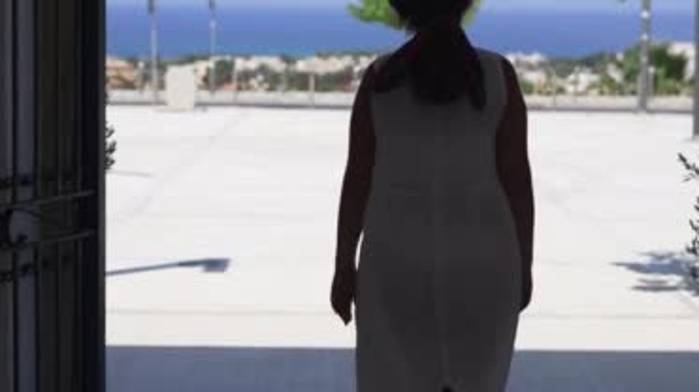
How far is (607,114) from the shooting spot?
97.0ft

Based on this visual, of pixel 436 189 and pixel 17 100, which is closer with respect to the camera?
pixel 436 189

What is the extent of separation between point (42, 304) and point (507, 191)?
7.35ft

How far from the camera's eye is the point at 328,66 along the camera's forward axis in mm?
35874

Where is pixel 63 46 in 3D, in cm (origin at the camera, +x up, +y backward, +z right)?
(55, -550, -105)

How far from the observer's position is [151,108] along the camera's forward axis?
97.5ft

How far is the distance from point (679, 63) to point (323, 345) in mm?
29724

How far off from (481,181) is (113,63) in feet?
135

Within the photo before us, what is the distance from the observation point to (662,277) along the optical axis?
1123cm

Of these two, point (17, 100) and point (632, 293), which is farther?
point (632, 293)

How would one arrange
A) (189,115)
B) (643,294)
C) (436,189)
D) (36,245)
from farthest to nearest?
(189,115) > (643,294) > (36,245) > (436,189)

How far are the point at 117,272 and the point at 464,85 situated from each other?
7.73 meters

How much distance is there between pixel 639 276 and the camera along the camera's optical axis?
11249 millimetres

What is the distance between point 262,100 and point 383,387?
2763 centimetres

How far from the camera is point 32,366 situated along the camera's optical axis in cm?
557

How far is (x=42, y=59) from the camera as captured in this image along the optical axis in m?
5.44

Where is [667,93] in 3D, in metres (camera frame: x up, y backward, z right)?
(2.38, -34.47, 7.38)

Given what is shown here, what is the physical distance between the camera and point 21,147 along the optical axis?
5.39 meters

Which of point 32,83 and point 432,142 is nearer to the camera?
point 432,142

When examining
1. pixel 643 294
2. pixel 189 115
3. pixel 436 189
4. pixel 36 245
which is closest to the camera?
pixel 436 189

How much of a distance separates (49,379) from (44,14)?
1.36 m

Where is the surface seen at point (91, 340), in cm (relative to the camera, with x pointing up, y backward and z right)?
(-54, -568, -98)

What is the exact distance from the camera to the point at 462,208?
152 inches
